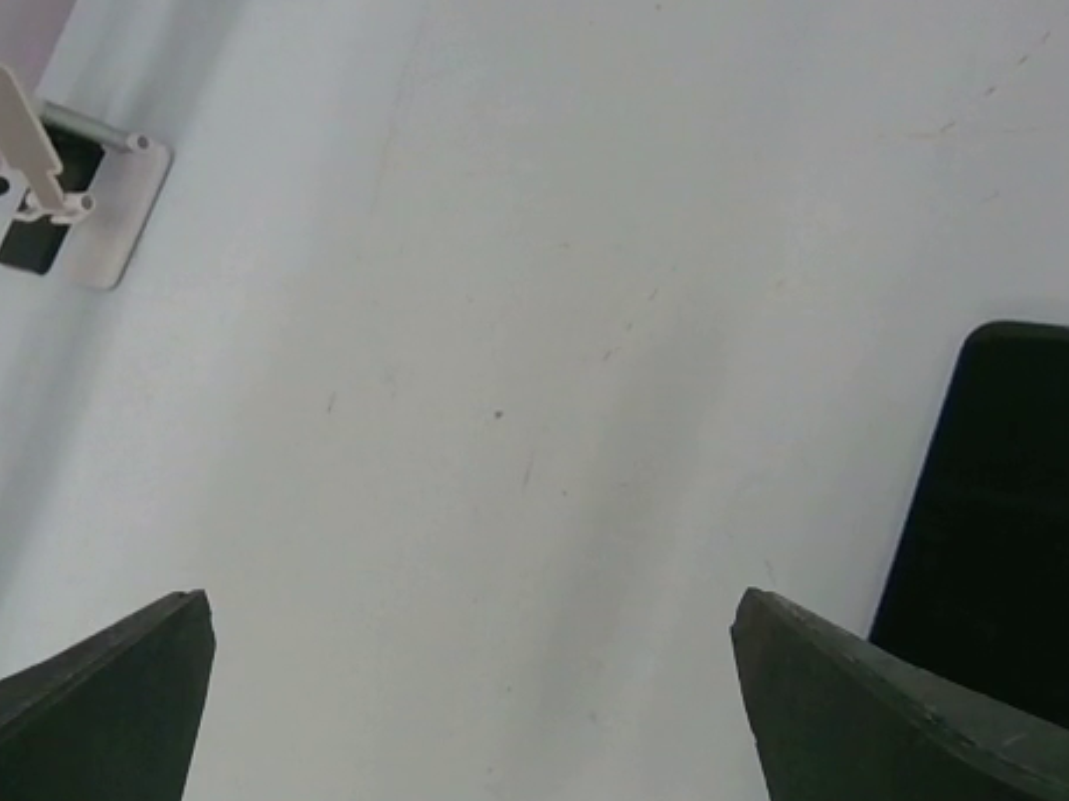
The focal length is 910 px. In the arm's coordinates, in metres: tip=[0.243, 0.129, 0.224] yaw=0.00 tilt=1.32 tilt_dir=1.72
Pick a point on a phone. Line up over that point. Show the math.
Phone: at (1044, 518)
Where the gripper would land: (786, 748)
Error right in the image: about 0.092 m
Error up in the image: about 0.063 m
Image right, in the arm's axes = (cos(yaw), sin(yaw)) = (cos(0.00), sin(0.00)) = (1.000, 0.000)
Image up, in the arm's axes = (-sin(yaw), cos(yaw)) = (0.000, 1.000)
Move = error right * image right + error up * image up = 0.092 * (1.000, 0.000) + 0.063 * (0.000, 1.000) = (0.092, 0.063) m
New position = tip + move = (0.243, 0.129) + (0.092, 0.063) = (0.335, 0.192) m
Distance to move = sqrt(0.092^2 + 0.063^2) = 0.112 m
Lined up before the move (within 0.02 m)? 0.112 >= 0.02, so no
